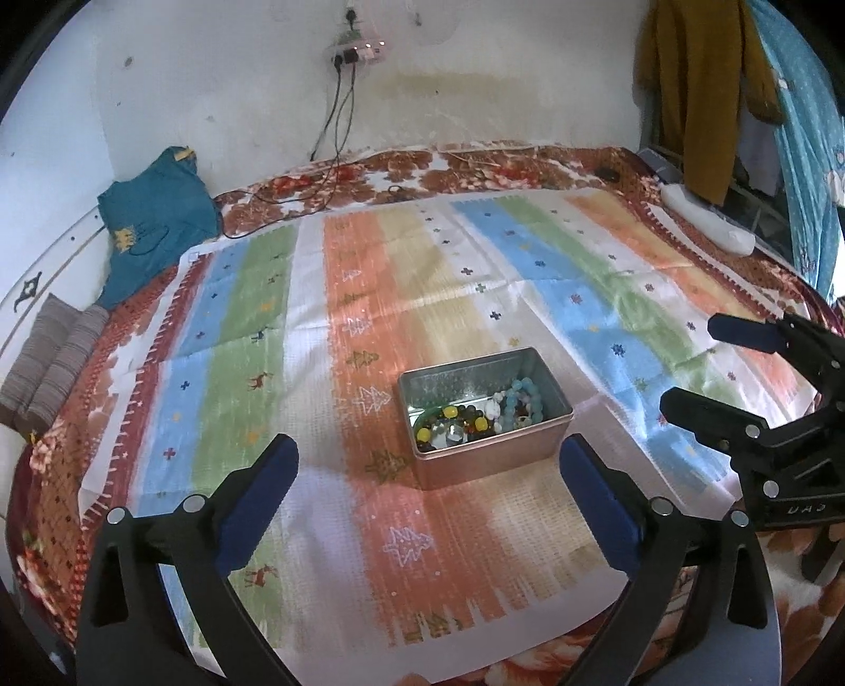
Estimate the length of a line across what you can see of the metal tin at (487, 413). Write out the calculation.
Physical span ≈ 11.1 cm
Edge pixels: (476, 358), (500, 472)
Span in pixels = √((500 - 476)² + (472 - 358)²) = 116 px
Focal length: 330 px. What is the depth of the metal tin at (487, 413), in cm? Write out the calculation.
Depth = focal length × physical span / span in pixels = 330 × 11.1 / 116 = 31.6 cm
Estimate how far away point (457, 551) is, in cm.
22.8
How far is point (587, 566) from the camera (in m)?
0.199
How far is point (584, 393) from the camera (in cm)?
33.1
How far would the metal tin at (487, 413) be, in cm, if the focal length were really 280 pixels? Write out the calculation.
Depth = focal length × physical span / span in pixels = 280 × 11.1 / 116 = 26.8 cm
